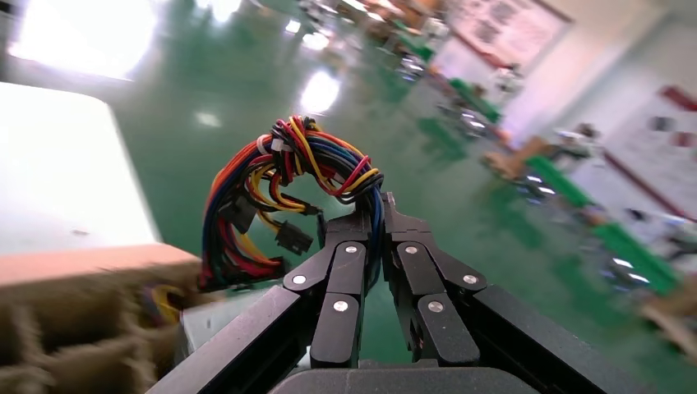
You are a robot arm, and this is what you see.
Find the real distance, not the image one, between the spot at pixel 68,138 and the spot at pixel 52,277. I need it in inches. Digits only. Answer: 25
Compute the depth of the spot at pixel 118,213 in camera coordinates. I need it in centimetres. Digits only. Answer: 80
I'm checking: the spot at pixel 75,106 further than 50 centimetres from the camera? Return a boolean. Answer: True
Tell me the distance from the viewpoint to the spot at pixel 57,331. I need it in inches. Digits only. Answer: 17
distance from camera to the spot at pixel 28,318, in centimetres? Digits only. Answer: 38
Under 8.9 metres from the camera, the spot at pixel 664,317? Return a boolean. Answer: True
